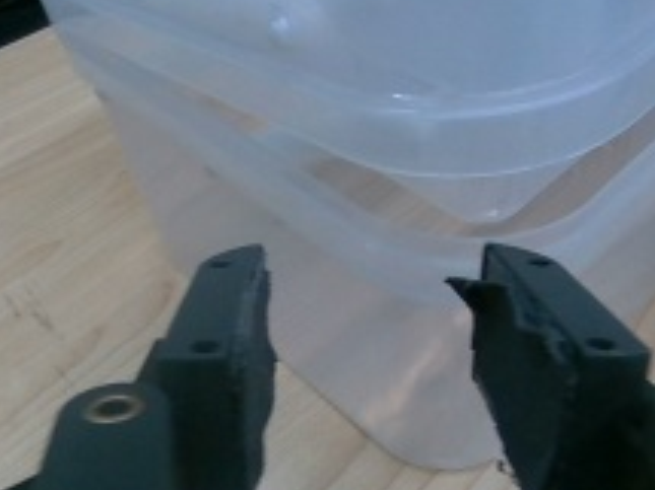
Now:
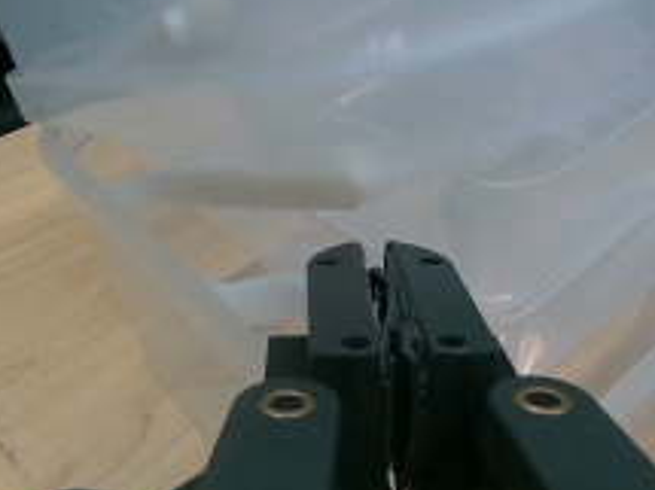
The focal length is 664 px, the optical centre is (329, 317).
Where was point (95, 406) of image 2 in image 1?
[121, 278]
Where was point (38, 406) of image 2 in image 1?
[67, 280]
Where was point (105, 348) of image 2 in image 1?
[125, 229]
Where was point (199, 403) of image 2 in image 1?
hidden
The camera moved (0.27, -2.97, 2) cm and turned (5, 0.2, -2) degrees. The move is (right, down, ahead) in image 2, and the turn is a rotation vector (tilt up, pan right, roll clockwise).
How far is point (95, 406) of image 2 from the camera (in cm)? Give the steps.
Same point in image 1: (121, 278)
Lens distortion: small
Without the rotation = (121, 278) rotated by (-5, -0.2, 2) degrees = (119, 329)
Parallax in y = 329 − 406 = -77 px
Pixels from centre = 329 − 317 = 12 px
Depth = (focal length × move down − pixels from centre × move ahead) / parallax = (664 × (-2.97) − 12 × 2) / (-77) = (-1972.08 − 24) / (-77) = -1996.08 / (-77) = 25.9 cm
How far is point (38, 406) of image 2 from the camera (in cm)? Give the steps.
Same point in image 1: (67, 280)
Lens distortion: small
Without the rotation = (67, 280) rotated by (-5, -0.2, 2) degrees = (65, 329)
Parallax in y = 329 − 406 = -77 px
Pixels from centre = 329 − 317 = 12 px
Depth = (focal length × move down − pixels from centre × move ahead) / parallax = (664 × (-2.97) − 12 × 2) / (-77) = (-1972.08 − 24) / (-77) = -1996.08 / (-77) = 25.9 cm
